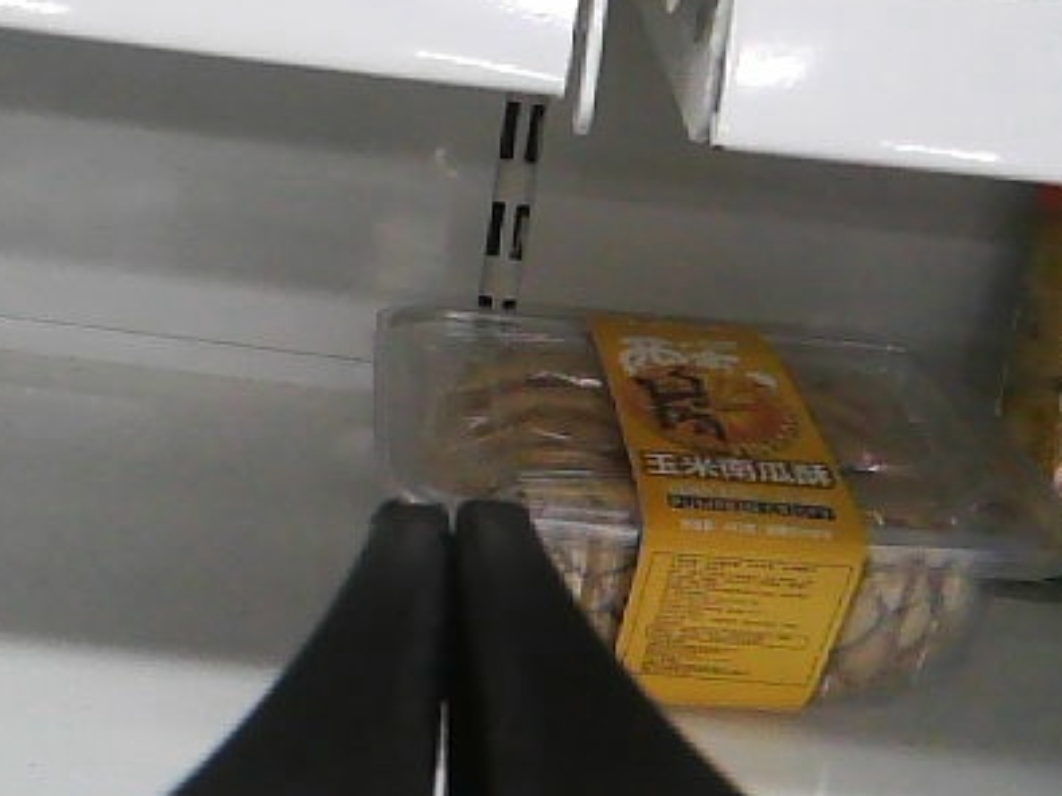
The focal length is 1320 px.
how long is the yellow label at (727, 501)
Estimated 6.0 inches.

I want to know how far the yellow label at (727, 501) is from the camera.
Roughly 17.1 inches from the viewpoint.

